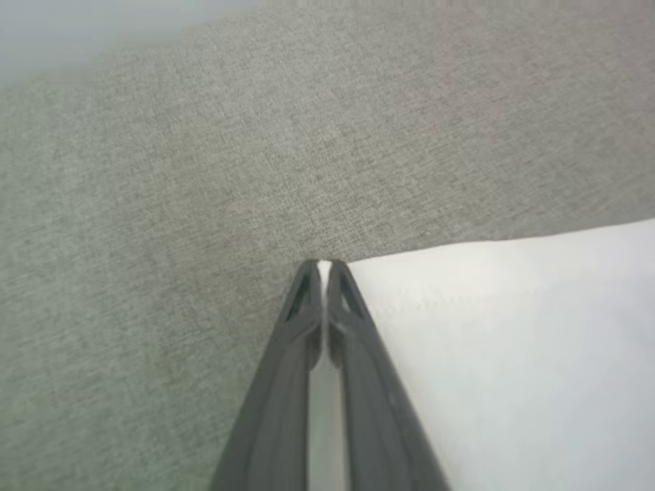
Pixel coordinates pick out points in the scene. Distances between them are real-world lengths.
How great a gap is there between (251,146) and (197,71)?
50 mm

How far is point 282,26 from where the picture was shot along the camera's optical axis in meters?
0.155

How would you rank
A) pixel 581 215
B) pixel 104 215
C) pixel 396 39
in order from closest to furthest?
pixel 104 215, pixel 581 215, pixel 396 39

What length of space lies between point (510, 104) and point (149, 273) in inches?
6.14

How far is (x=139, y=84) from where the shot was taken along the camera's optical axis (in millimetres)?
134

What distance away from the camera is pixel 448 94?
14.4cm

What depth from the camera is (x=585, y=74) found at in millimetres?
153

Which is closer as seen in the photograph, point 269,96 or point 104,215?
point 104,215

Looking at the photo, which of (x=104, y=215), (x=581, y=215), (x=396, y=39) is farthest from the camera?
(x=396, y=39)

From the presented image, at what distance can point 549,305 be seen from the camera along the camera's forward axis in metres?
0.111

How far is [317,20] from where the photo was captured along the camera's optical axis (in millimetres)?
158

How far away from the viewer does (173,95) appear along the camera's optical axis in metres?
0.133

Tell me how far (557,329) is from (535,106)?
0.094 m

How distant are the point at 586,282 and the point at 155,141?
16.1 cm

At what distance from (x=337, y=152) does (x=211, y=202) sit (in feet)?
0.164

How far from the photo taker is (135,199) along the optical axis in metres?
0.108

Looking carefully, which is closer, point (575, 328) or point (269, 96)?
point (575, 328)

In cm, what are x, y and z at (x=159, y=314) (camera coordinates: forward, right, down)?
(9.3, -4.9, 2.0)

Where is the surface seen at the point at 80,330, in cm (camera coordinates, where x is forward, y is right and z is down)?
(8.7, -6.9, 2.4)

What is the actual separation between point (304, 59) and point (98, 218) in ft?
0.352

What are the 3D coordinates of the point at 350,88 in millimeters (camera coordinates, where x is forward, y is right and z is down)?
(142, 10, -67)

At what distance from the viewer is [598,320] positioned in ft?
0.363

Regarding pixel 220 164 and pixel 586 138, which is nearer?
pixel 220 164
